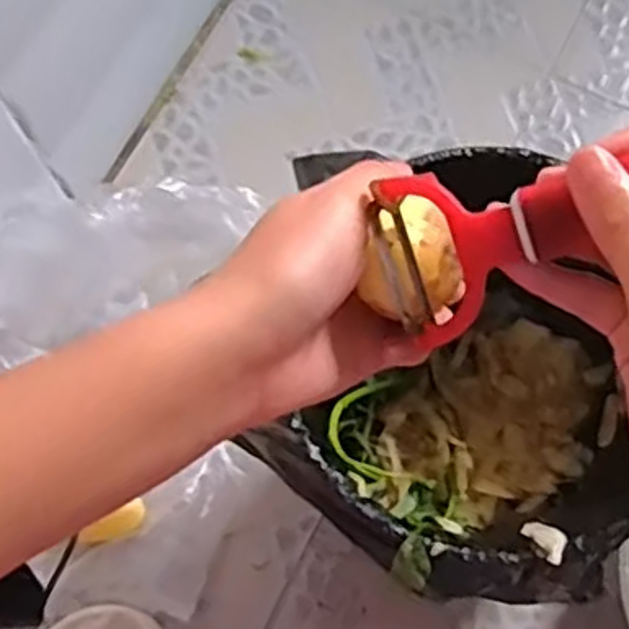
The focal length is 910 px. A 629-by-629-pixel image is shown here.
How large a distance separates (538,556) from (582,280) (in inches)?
8.07

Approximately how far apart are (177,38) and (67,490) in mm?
637

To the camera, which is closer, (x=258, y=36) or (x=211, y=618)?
(x=211, y=618)

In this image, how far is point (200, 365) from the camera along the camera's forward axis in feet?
0.955

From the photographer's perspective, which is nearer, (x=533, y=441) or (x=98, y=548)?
(x=533, y=441)

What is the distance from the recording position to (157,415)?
28.8 cm

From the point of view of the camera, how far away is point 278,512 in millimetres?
725

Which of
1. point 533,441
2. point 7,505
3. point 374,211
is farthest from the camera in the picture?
point 533,441

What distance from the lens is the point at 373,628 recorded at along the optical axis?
692 millimetres

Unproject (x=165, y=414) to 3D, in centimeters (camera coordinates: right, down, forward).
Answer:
(-4.6, 3.2, 28.9)

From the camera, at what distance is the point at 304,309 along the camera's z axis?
30.4 centimetres

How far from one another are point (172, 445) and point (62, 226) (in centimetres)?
48.0

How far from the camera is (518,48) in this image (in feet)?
2.850

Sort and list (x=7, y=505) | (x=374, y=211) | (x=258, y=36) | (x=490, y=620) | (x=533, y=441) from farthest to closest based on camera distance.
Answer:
(x=258, y=36)
(x=490, y=620)
(x=533, y=441)
(x=374, y=211)
(x=7, y=505)

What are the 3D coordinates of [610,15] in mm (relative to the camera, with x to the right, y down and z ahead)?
(284, -285, 876)

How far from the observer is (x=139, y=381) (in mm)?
283

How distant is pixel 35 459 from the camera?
270mm

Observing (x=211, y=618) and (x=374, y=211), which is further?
(x=211, y=618)

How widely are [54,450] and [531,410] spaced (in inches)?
16.79

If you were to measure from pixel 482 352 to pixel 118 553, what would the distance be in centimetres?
31.7

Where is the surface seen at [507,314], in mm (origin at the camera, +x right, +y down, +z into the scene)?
(140, 0, 652)

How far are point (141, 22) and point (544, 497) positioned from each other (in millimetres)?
498

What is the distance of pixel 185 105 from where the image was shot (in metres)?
0.853
